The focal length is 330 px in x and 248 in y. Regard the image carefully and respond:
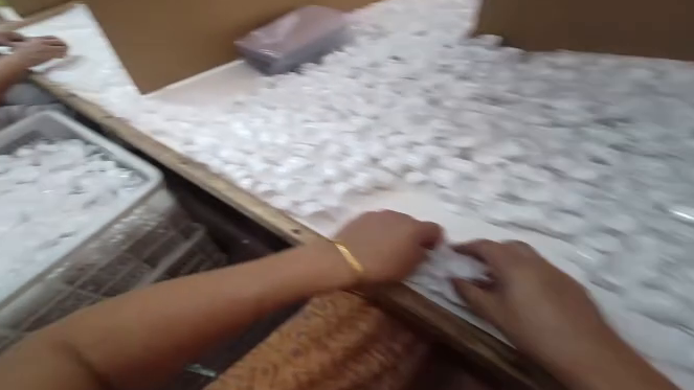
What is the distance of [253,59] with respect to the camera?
1.743 ft

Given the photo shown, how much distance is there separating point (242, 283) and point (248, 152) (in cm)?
24.8

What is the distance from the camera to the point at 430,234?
369 mm

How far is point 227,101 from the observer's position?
0.513 m

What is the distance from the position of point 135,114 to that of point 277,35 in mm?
326

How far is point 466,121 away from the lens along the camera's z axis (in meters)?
0.498

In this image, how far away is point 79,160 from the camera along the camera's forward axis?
57.0cm

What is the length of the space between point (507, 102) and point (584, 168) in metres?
0.133

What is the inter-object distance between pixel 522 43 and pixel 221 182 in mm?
552

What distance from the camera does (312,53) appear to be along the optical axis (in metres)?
0.575

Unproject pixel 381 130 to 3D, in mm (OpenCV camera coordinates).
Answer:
(49, -117, 487)

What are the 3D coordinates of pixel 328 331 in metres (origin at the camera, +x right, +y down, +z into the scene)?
(-0.033, 0.217, 0.497)

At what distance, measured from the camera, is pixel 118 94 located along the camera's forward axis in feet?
1.618

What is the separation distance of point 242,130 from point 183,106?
0.470 ft

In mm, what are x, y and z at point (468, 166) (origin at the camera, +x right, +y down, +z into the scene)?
(140, -51, 473)

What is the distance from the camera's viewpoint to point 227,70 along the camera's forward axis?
55.0cm

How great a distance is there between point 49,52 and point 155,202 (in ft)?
1.749

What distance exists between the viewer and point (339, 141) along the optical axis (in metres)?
0.474
